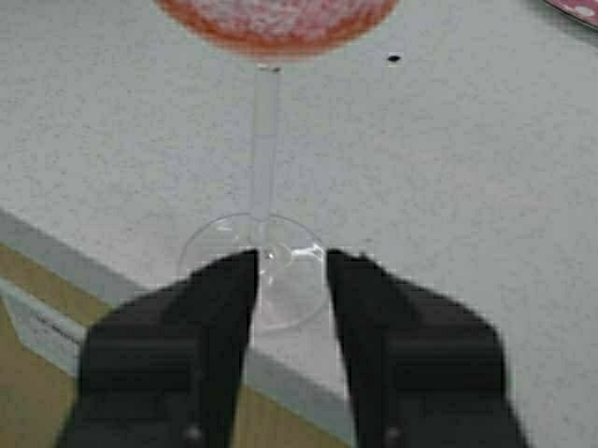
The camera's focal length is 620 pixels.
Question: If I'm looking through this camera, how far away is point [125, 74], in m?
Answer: 0.381

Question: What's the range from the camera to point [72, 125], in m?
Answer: 0.341

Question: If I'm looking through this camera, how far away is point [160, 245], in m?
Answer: 0.281

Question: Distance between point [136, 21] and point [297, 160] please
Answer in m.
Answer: 0.188

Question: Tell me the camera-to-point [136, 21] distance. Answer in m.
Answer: 0.431

